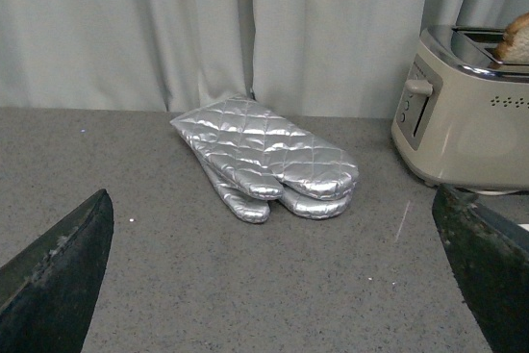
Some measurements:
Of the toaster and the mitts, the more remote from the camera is the mitts.
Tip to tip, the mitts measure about 28 cm.
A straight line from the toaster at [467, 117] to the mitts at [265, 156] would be 26 cm long.
